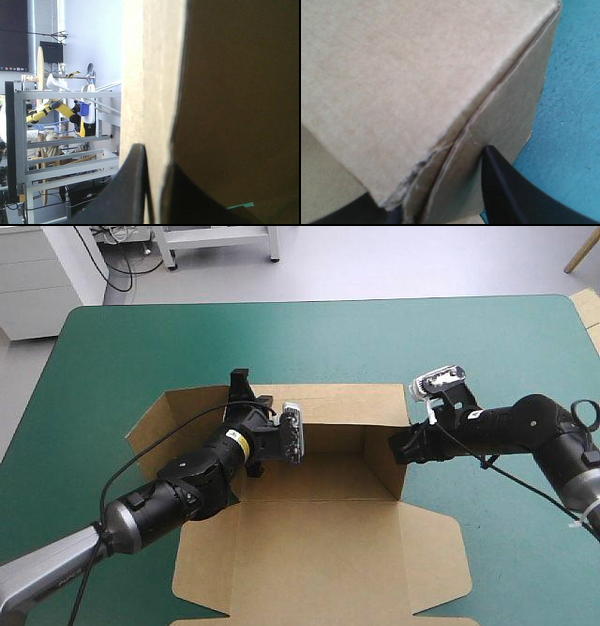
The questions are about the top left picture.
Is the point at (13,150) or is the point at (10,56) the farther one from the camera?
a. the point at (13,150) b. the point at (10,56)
b
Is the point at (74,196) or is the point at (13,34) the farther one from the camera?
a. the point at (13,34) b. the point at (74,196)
a
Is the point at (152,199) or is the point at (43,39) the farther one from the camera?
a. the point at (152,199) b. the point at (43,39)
b
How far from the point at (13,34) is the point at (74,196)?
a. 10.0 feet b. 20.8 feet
a
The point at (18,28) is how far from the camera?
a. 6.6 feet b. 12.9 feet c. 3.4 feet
b
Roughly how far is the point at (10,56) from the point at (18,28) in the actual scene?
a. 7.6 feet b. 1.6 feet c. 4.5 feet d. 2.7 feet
b
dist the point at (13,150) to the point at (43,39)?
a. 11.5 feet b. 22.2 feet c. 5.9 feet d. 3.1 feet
a
